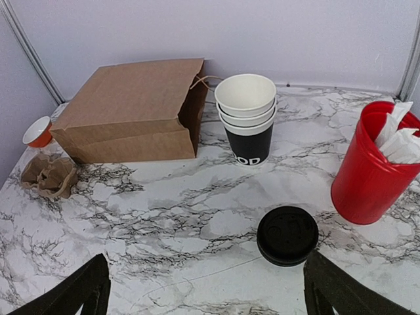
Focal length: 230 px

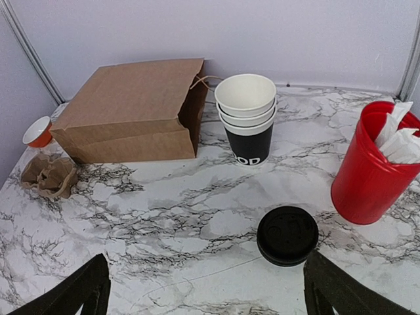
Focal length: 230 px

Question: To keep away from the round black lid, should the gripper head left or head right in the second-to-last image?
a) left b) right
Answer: a

